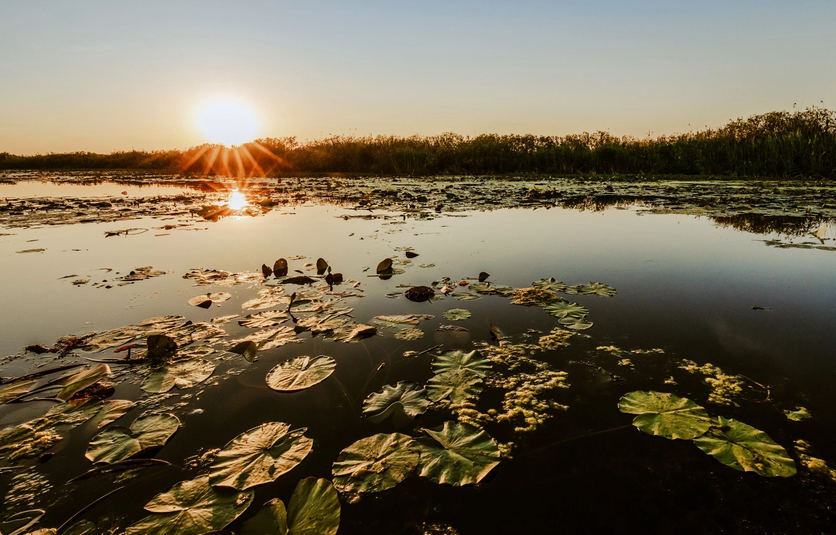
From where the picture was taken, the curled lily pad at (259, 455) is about 36.4 inches away.
